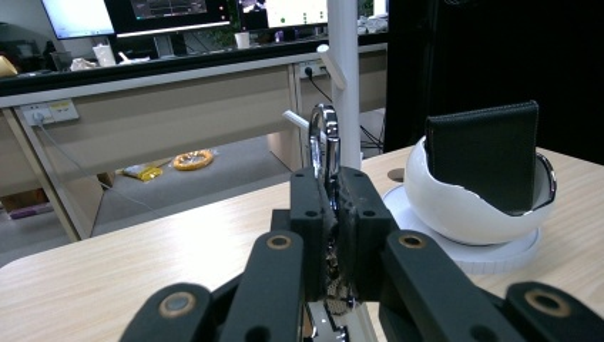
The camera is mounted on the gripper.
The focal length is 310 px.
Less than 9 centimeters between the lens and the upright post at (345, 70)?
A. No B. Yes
A
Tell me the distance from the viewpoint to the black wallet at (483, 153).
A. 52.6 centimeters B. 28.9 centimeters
B
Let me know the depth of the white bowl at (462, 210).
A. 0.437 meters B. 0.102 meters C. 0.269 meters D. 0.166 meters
C
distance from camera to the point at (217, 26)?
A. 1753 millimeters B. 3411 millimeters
A
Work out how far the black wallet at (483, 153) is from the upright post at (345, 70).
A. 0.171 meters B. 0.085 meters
A
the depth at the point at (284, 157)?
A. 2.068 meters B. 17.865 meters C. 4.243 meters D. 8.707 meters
A
